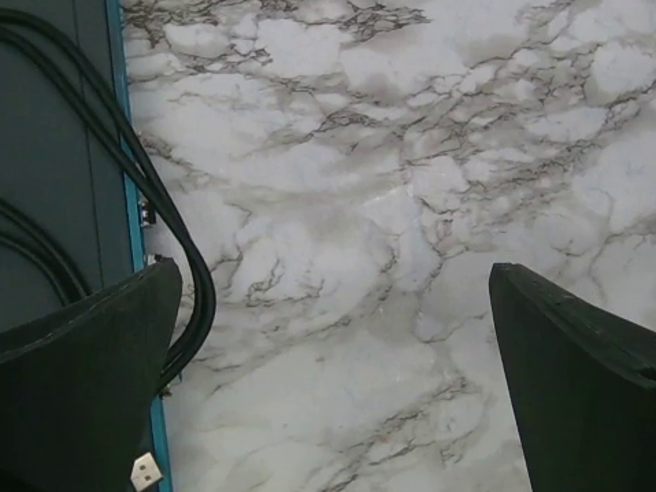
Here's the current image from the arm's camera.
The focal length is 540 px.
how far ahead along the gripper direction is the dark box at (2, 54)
0.156 meters
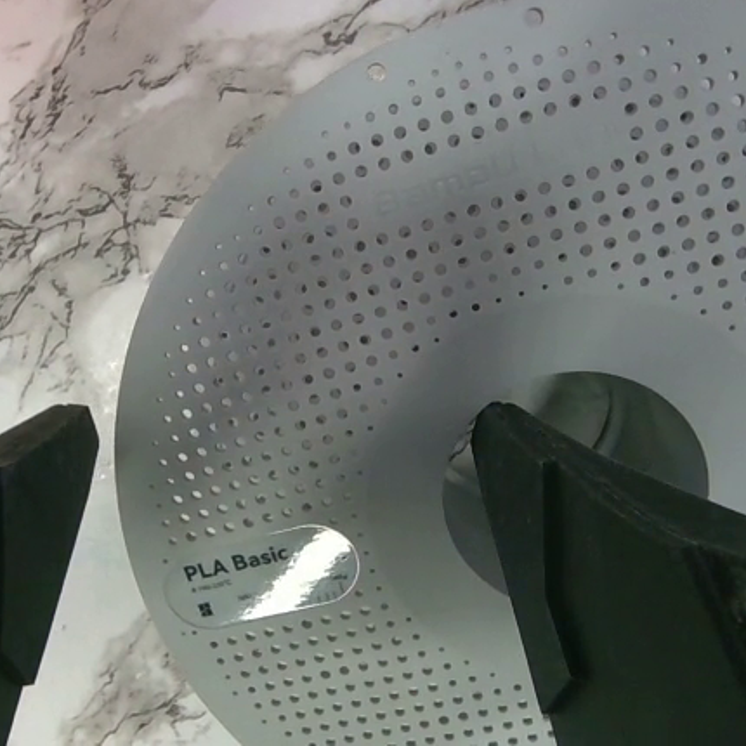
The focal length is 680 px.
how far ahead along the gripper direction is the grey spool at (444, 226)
0.019 meters
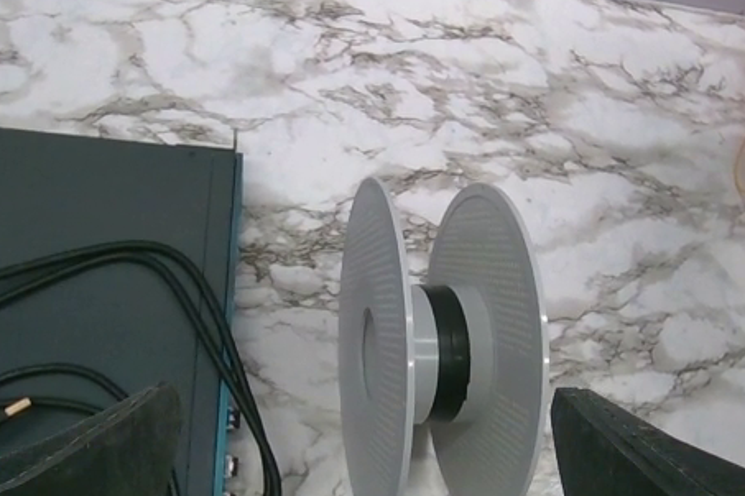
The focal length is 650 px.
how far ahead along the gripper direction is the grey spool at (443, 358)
0.124 meters
